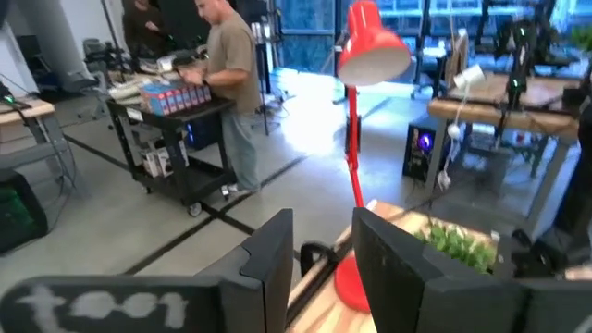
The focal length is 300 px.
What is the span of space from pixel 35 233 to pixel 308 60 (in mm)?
4784

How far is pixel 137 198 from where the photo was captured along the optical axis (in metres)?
2.626

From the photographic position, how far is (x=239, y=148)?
2.384 meters

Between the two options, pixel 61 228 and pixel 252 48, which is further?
pixel 61 228

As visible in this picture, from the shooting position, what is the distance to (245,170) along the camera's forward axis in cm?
252.7

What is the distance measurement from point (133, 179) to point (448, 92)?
9.342 ft

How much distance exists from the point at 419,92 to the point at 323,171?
123.35 inches

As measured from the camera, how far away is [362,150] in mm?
3299

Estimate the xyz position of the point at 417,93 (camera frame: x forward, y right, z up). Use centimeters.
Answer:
(506.3, 203.1, 128.3)

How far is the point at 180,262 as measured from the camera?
6.347ft

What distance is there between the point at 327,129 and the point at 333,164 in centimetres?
97.7

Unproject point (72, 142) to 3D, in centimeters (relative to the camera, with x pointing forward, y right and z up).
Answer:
(390.2, -296.5, 35.0)

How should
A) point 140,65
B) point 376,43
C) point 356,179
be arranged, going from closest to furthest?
point 376,43 → point 356,179 → point 140,65

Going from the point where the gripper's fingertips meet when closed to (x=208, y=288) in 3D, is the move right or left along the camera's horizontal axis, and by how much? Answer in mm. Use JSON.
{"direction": "left", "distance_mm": 21}

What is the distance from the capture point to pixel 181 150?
91.45 inches

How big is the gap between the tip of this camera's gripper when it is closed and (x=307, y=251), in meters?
0.652

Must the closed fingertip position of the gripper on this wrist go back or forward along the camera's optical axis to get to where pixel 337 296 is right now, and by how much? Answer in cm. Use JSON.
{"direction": "forward", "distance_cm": 53.0}

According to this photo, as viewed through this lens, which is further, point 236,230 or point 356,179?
point 236,230

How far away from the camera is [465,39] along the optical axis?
339.1 cm

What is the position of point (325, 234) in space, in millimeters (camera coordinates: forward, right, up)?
(2131, 193, -461)

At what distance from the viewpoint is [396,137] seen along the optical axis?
3558 mm

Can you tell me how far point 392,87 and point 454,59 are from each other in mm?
1909

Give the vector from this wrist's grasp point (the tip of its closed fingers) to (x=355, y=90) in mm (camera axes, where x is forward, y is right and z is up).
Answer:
(510, 109, 183)

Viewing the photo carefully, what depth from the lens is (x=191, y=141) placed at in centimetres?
348.4

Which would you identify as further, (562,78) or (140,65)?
(140,65)

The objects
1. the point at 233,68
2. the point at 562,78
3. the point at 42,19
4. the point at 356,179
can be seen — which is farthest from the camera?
the point at 42,19

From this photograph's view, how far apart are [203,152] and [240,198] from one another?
44.38 inches
